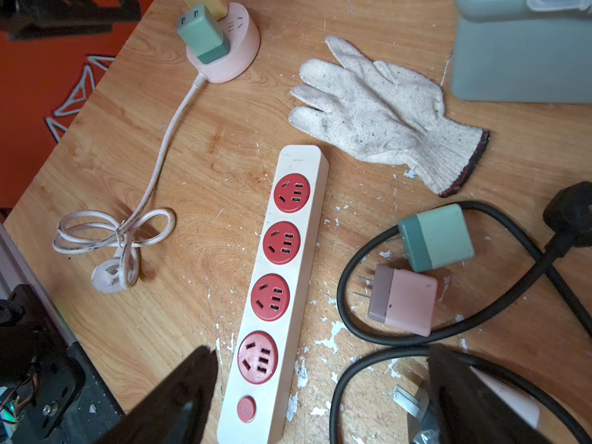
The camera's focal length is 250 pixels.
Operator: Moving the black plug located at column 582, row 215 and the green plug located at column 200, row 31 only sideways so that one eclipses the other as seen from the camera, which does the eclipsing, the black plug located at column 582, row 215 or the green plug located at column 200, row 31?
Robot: the black plug
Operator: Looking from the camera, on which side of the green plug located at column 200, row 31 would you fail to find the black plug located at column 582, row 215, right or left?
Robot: left
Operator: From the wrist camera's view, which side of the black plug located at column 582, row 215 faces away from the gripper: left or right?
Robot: right
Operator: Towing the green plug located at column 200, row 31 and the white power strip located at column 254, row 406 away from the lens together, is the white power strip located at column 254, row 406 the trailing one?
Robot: yes
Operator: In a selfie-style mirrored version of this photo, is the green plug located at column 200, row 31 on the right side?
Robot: yes
